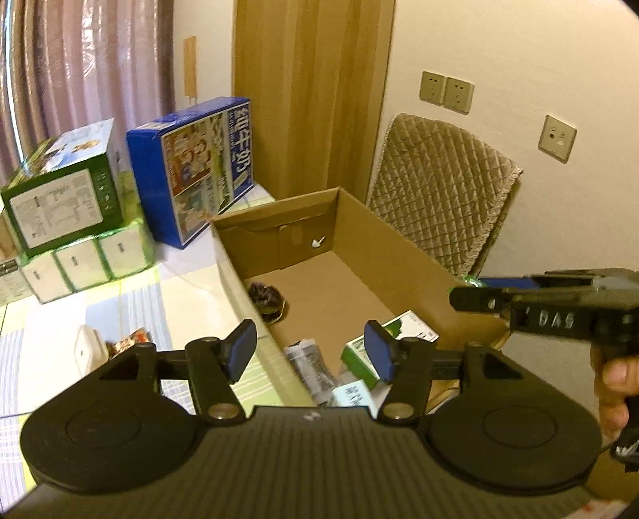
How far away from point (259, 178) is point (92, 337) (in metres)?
0.595

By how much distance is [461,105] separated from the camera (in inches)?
25.97

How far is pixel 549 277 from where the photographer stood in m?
0.180

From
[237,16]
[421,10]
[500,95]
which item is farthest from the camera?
[421,10]

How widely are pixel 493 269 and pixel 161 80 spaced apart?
152.0cm

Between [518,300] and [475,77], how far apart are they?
2.403ft

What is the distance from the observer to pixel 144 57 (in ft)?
3.198

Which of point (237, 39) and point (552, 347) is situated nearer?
point (237, 39)

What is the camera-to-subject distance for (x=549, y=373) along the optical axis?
626 mm

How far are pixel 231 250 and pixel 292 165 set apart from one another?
0.470 metres

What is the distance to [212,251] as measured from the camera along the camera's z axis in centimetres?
53.1

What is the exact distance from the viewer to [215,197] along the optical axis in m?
0.581

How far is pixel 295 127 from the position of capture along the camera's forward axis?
0.759m

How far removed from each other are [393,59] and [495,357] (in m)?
0.966

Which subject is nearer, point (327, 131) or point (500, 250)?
point (500, 250)

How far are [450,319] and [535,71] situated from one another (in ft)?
2.045

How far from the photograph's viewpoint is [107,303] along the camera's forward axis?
0.407 m

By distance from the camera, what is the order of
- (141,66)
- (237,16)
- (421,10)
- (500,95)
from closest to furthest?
(237,16)
(500,95)
(421,10)
(141,66)

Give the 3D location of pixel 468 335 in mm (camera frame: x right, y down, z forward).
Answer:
(187, 99, 314)

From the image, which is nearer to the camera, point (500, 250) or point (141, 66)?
point (500, 250)

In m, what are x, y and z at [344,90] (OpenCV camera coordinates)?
(0.093, -0.472, 0.772)

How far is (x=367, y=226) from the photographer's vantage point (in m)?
0.438

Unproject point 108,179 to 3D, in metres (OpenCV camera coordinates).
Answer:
(-0.303, -0.109, 0.360)
